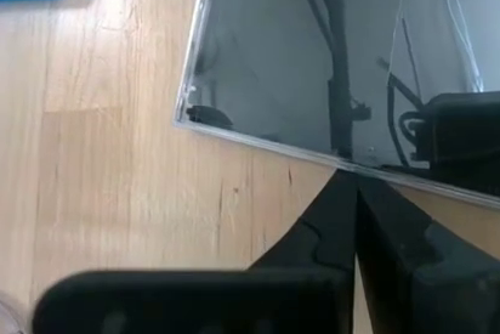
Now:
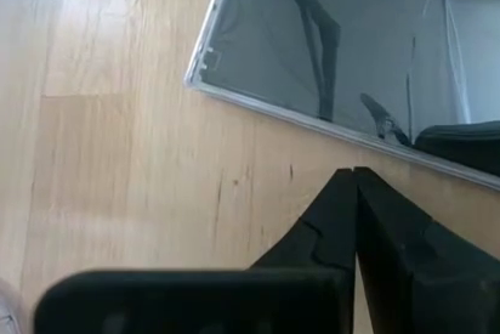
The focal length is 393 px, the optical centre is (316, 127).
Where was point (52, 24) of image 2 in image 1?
[50, 41]
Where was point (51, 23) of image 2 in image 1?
[48, 40]
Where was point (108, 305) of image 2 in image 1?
on the gripper
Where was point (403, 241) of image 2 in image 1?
on the gripper
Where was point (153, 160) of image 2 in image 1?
[154, 171]
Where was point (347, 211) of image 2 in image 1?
on the gripper
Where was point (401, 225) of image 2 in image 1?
on the gripper
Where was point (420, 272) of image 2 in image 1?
on the gripper
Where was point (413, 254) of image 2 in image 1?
on the gripper
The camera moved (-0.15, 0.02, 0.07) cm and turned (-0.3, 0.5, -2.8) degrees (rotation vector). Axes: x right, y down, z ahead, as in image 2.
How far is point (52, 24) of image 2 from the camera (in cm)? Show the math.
In image 1: (50, 41)
Lens distortion: small
Without the rotation = (50, 41) rotated by (0.3, -0.5, 2.8) degrees = (49, 25)
Parallax in x = 49 − 52 = -3 px, too small to triangulate
Estimated depth ≈ 12.2 cm
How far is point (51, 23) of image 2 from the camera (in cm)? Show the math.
In image 1: (48, 40)
Lens distortion: small
Without the rotation = (48, 40) rotated by (0.3, -0.5, 2.8) degrees = (47, 24)
Parallax in x = 47 − 51 = -4 px, too small to triangulate
Estimated depth ≈ 12.2 cm
